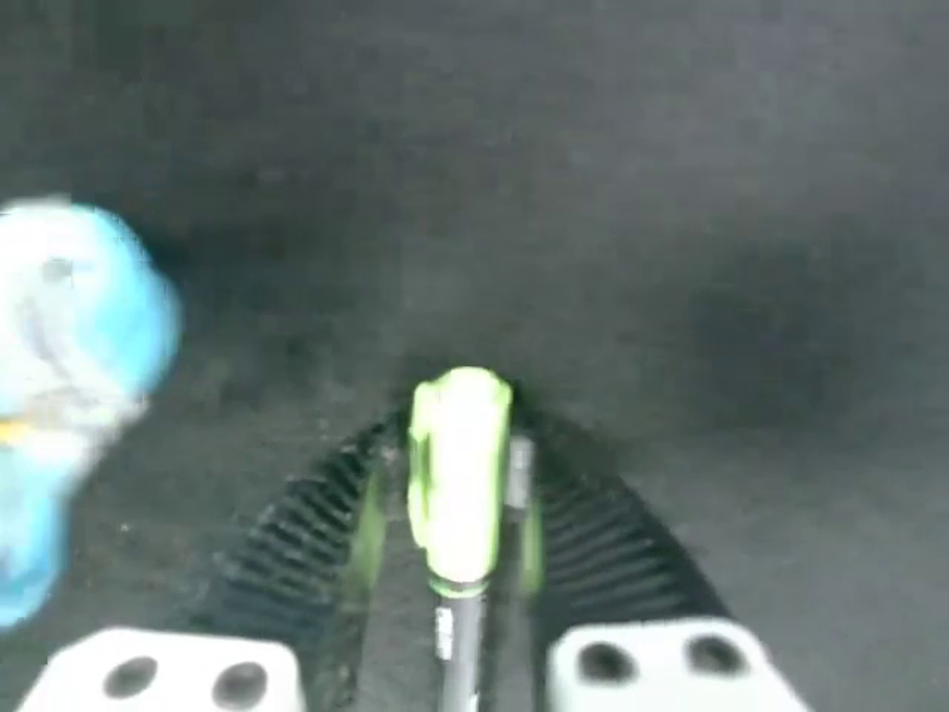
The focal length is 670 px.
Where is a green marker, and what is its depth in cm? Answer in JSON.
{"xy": [460, 408], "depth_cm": 10.9}
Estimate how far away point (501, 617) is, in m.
0.138
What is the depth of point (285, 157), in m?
0.094
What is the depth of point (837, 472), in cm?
11.7
